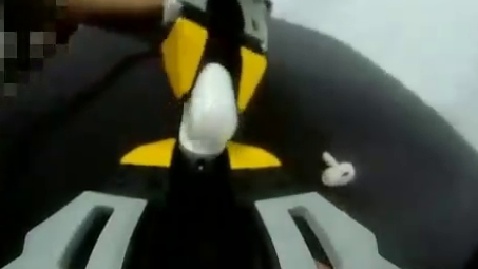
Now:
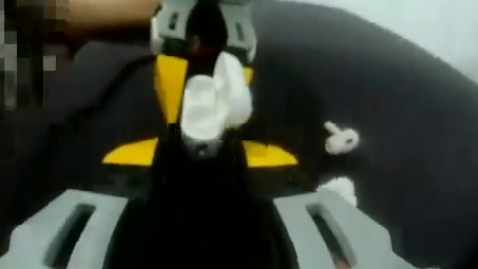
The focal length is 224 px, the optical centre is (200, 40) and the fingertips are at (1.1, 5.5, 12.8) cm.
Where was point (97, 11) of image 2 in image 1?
out of view
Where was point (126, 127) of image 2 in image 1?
[121, 128]
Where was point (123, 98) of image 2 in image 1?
[119, 96]
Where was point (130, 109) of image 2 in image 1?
[124, 106]
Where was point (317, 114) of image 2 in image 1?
[316, 145]
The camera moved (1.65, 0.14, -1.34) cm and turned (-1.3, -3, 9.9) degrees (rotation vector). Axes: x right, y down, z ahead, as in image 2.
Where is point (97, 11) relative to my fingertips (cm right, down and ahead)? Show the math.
Same point in image 1: out of view, so can't triangulate
Estimated depth ≈ 30.0 cm
Right of the camera ≈ -15.1 cm
Down from the camera ≈ -4.4 cm
Offset = (right, down, depth) - fingertips = (-15.1, -4.4, 30.0) - (1.1, 5.5, 12.8) = (-16.2, -9.9, 17.2) cm
Is that point where the fingertips would close? no
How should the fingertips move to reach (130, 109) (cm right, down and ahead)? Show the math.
Same point in image 1: (124, 106)
Lens distortion: small
With the camera's turn undone = (124, 106) rotated by (1.3, 3, -9.9) degrees = (149, 110)
Disparity in x = 149 - 130 = 19 px
Pixels from centre = 149 - 200 = -51 px
Depth = (focal length * move right - pixels from centre * move ahead) / disparity = (224 * 1.65 - (-51) * (-1.34)) / 19 = (369.6 - 68.34) / 19 = 301.26 / 19 = 15.9 cm
Right of the camera ≈ -5.4 cm
Down from the camera ≈ 5.2 cm
Offset = (right, down, depth) - fingertips = (-5.4, 5.2, 15.9) - (1.1, 5.5, 12.8) = (-6.5, -0.3, 3.1) cm
Is that point where the fingertips would close? no
